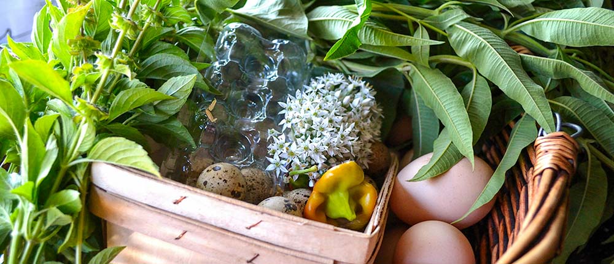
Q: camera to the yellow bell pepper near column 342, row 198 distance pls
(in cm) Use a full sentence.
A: Along the camera's viewing axis, the yellow bell pepper near column 342, row 198 is 38.1 cm out.
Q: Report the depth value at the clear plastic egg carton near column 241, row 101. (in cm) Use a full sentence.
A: The clear plastic egg carton near column 241, row 101 lies at roughly 42.2 cm from the camera.
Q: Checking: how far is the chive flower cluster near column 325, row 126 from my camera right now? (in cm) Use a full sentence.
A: Measured from the camera, the chive flower cluster near column 325, row 126 is 40.4 cm away.
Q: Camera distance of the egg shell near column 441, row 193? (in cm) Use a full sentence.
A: Measured from the camera, the egg shell near column 441, row 193 is 39.2 cm away.
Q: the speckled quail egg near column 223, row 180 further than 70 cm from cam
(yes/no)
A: No
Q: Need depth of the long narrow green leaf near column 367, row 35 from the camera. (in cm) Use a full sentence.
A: The estimated depth of the long narrow green leaf near column 367, row 35 from the camera is 41.0 cm.
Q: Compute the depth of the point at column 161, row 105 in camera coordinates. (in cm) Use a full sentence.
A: The camera depth at the point at column 161, row 105 is 35.7 cm.
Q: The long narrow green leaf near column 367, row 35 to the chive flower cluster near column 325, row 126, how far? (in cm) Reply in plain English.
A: Straight-line distance, the long narrow green leaf near column 367, row 35 to the chive flower cluster near column 325, row 126: 6.3 cm.
